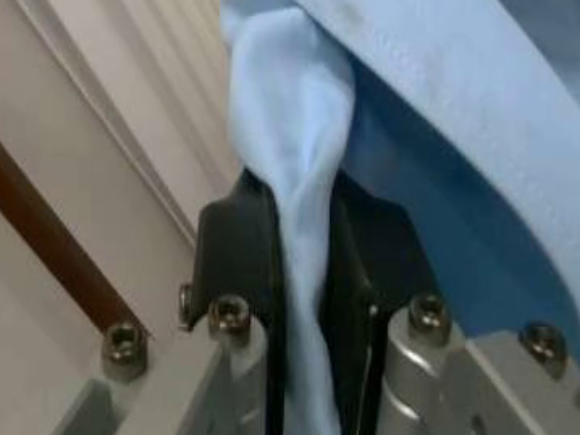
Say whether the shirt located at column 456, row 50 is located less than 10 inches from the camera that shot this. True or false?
true
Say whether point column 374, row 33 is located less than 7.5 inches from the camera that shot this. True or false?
true
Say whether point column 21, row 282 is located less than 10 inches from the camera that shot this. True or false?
false
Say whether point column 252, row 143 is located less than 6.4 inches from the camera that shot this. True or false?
true
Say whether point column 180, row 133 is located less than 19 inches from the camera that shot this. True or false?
false
